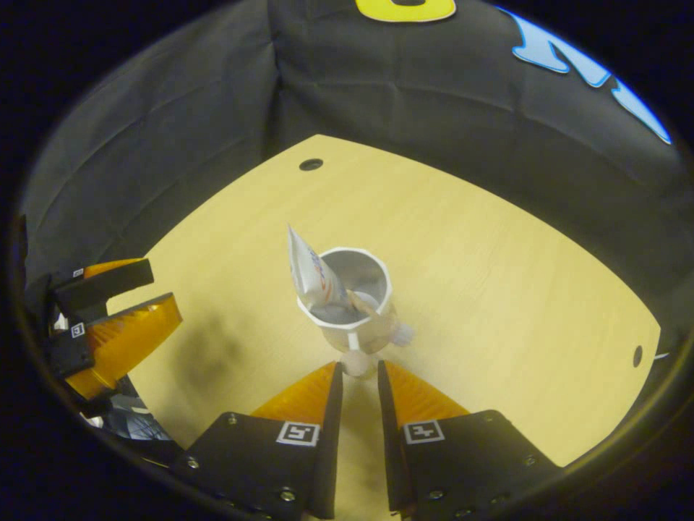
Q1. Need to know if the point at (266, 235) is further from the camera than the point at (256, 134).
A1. Nope

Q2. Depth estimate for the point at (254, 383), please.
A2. Approx. 229 millimeters

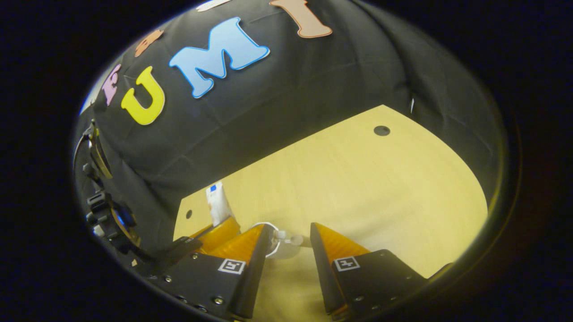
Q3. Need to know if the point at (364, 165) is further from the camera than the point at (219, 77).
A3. Nope

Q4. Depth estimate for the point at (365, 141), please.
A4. Approx. 378 millimeters

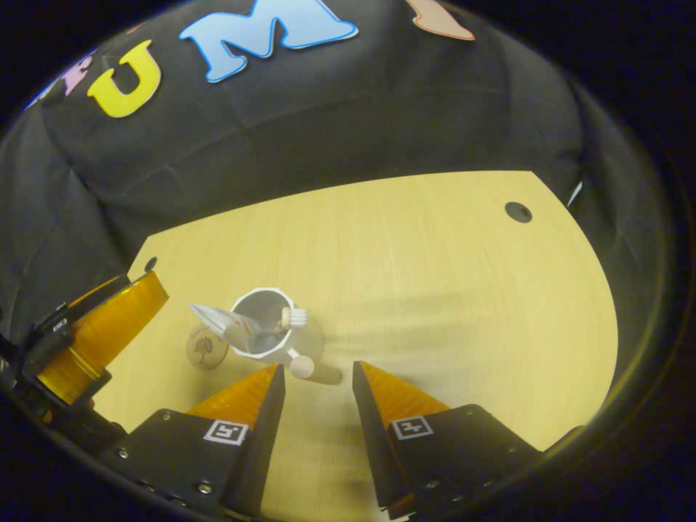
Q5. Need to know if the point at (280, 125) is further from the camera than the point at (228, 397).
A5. Yep

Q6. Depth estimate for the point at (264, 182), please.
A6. Approx. 592 millimeters

